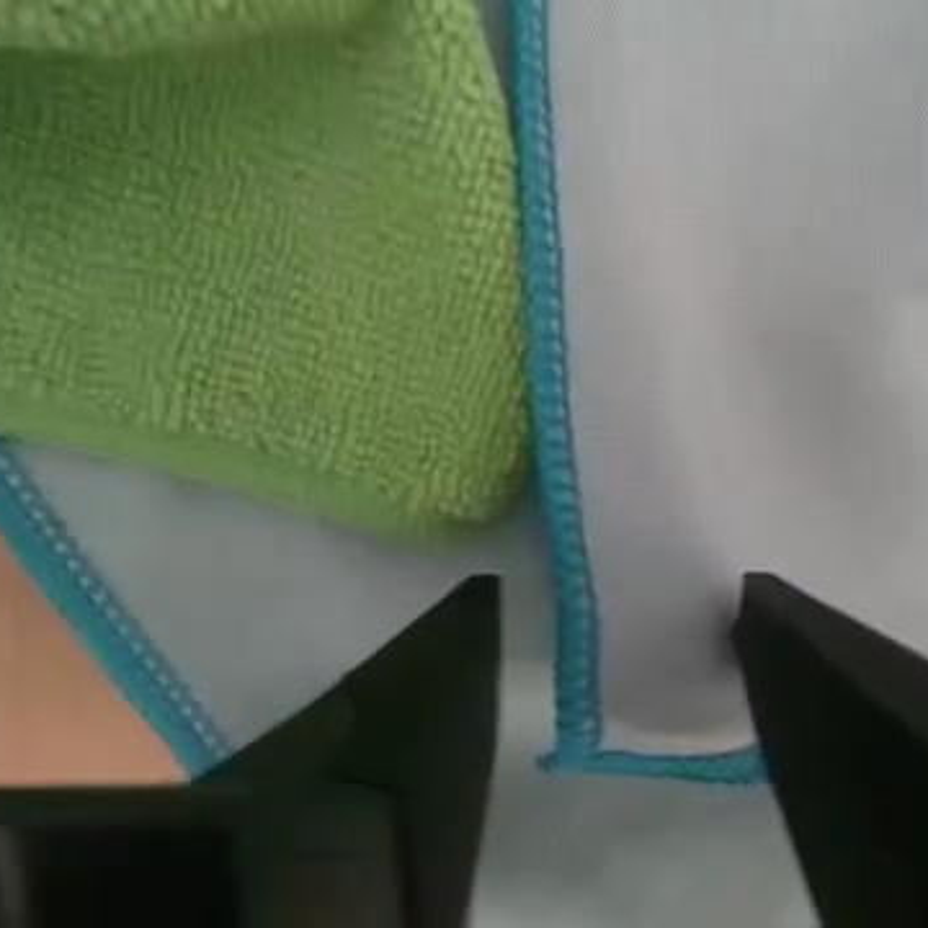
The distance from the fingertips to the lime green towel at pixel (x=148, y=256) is 7.3 cm.
